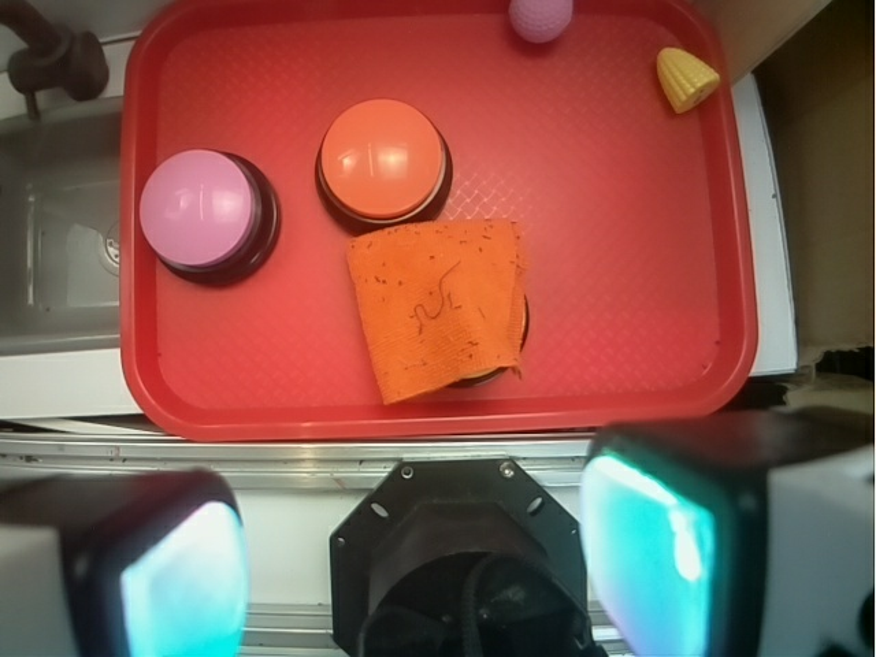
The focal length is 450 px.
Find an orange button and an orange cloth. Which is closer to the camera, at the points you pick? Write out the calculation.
Orange button: pixel (385, 160), depth ≈ 26.2 cm
Orange cloth: pixel (441, 305), depth ≈ 23.3 cm
Compare the depths: 23.3 < 26.2
Closer to the camera: orange cloth
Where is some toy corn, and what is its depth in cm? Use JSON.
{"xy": [686, 80], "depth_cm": 28.5}
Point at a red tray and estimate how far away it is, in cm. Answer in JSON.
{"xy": [645, 275], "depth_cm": 29.6}
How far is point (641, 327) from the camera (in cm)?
29.5
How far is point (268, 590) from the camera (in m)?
0.29
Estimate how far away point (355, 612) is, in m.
0.26
